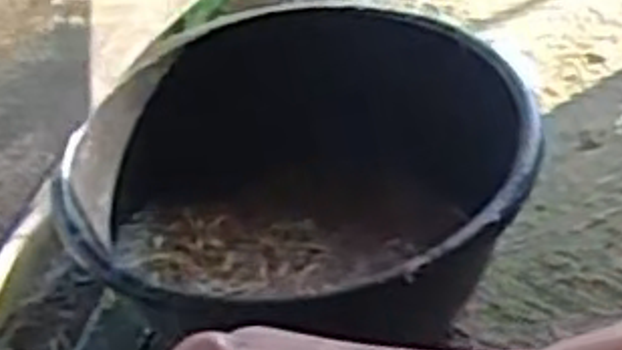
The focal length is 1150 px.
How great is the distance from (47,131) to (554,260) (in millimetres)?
798

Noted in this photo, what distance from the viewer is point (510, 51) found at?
5.879 ft

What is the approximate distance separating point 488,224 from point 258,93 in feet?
1.425

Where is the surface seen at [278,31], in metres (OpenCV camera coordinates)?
(-0.041, -0.186, 1.495)

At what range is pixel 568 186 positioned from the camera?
5.092ft

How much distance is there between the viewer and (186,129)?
1.478 metres

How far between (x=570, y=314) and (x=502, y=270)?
0.099m

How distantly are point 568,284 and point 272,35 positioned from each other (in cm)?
46.9

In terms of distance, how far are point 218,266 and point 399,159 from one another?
0.973 ft

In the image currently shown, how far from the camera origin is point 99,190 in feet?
4.742

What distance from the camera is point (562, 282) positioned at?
1.428 m

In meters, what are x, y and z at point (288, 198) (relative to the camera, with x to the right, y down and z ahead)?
(-0.029, 0.030, 1.496)

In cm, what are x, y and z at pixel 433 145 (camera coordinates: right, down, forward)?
(15.4, -3.8, 150.7)

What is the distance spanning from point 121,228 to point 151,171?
0.082 m

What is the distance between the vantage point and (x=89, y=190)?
4.663 feet

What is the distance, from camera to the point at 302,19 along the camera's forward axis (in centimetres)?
149.2

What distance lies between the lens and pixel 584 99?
168.4 centimetres

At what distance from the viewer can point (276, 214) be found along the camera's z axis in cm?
149.3
